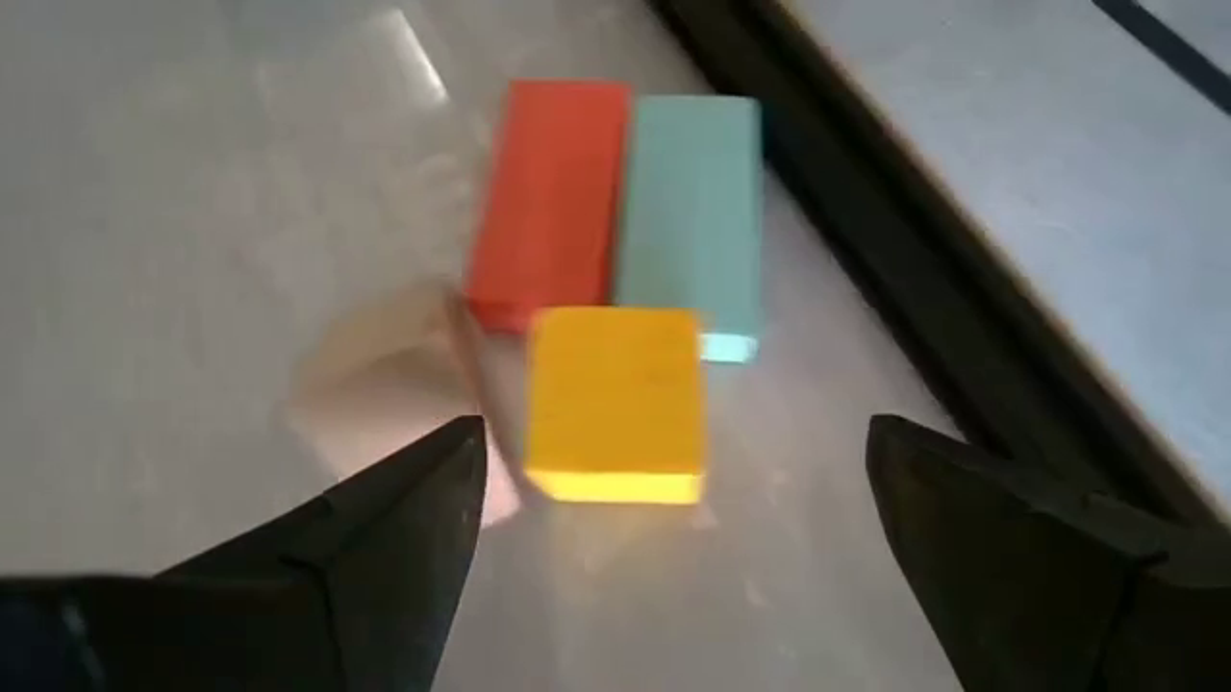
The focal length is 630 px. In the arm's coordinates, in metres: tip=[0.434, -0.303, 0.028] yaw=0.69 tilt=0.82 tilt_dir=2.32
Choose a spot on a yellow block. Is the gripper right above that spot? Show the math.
Yellow block: at (614, 402)
Where the gripper would land: (674, 454)
Error right in the image ≈ -0.010 m
Error up in the image ≈ 0.005 m
Image right, in the arm's axes = (cos(yaw), sin(yaw)) = (cos(0.69), sin(0.69)) = (0.771, 0.637)
Image up, in the arm's axes = (-sin(yaw), cos(yaw)) = (-0.637, 0.771)
Move = error right × image right + error up × image up = -0.010 × (0.771, 0.637) + 0.005 × (-0.637, 0.771) = (-0.011, -0.003) m
New position = tip + move = (0.434, -0.303) + (-0.011, -0.003) = (0.423, -0.306) m
Length of the move = √((-0.011)² + (-0.003)²) = 0.011 m
Lined up (within 0.02 m)? 0.011 < 0.02, so yes
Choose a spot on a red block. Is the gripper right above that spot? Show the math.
Red block: at (552, 202)
Where the gripper would land: (674, 454)
Error right in the image ≈ -0.024 m
Error up in the image ≈ 0.057 m
Image right, in the arm's axes = (cos(yaw), sin(yaw)) = (cos(0.69), sin(0.69)) = (0.771, 0.637)
Image up, in the arm's axes = (-sin(yaw), cos(yaw)) = (-0.637, 0.771)
Move = error right × image right + error up × image up = -0.024 × (0.771, 0.637) + 0.057 × (-0.637, 0.771) = (-0.055, 0.029) m
New position = tip + move = (0.434, -0.303) + (-0.055, 0.029) = (0.379, -0.274) m
Length of the move = √((-0.055)² + 0.029²) = 0.062 m
Lined up (within 0.02 m)? 0.062 ≥ 0.02, so no
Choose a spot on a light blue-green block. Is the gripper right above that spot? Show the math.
Light blue-green block: at (695, 220)
Where the gripper would land: (674, 454)
Error right in the image ≈ 0.007 m
Error up in the image ≈ 0.050 m
Image right, in the arm's axes = (cos(yaw), sin(yaw)) = (cos(0.69), sin(0.69)) = (0.771, 0.637)
Image up, in the arm's axes = (-sin(yaw), cos(yaw)) = (-0.637, 0.771)
Move = error right × image right + error up × image up = 0.007 × (0.771, 0.637) + 0.050 × (-0.637, 0.771) = (-0.026, 0.043) m
New position = tip + move = (0.434, -0.303) + (-0.026, 0.043) = (0.408, -0.260) m
Length of the move = √((-0.026)² + 0.043²) = 0.050 m
Lined up (within 0.02 m)? 0.050 ≥ 0.02, so no
